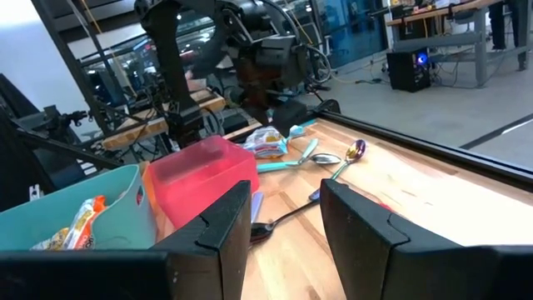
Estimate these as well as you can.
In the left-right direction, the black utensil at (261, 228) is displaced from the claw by 1.5 cm to the left.
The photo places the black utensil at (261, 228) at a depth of 39.0 cm.
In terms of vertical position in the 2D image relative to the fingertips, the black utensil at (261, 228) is further down.
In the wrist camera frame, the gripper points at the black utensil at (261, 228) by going down.
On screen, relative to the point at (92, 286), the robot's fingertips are higher.
